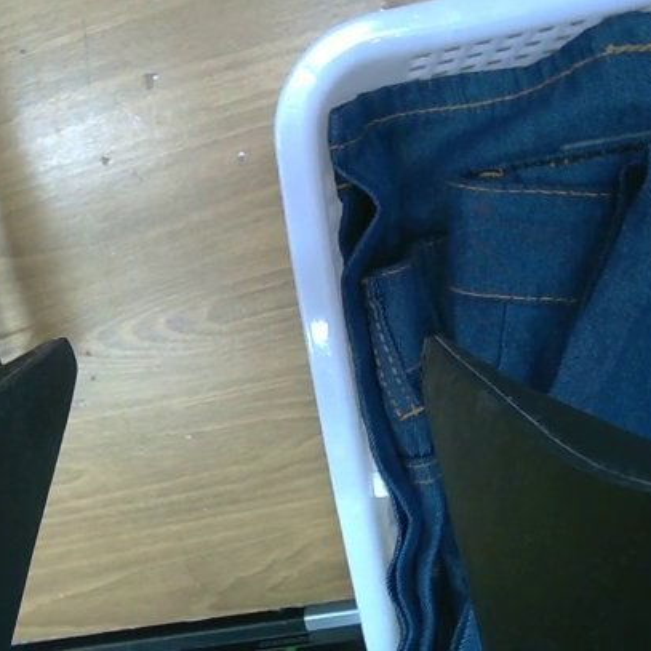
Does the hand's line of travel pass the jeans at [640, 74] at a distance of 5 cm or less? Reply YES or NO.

NO

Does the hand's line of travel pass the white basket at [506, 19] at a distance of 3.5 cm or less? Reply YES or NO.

NO

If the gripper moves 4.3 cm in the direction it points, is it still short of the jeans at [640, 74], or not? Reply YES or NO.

YES

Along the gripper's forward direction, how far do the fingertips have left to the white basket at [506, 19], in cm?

10.7

